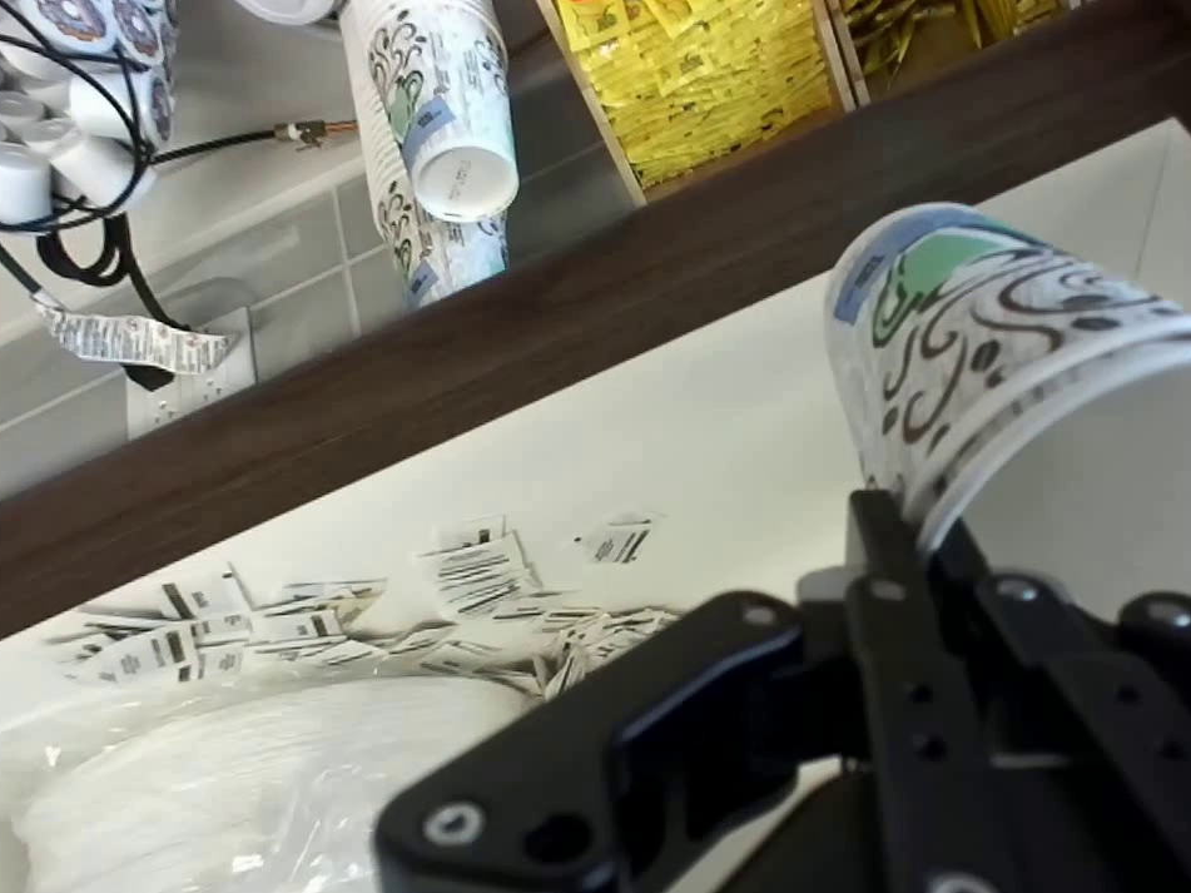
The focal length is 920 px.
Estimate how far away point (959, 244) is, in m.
0.188
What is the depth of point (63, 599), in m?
0.304
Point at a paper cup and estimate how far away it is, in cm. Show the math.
Pixel: (436, 51)
Opposite edges: (389, 116), (508, 98)
Size in the image = sqrt((508 - 389)^2 + (116 - 98)^2) = 120 px
Actual size: about 6.9 cm
Distance = focal length * actual size / size in the image = 920 * 6.9 / 120 = 52.9 cm
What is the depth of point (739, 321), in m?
0.292
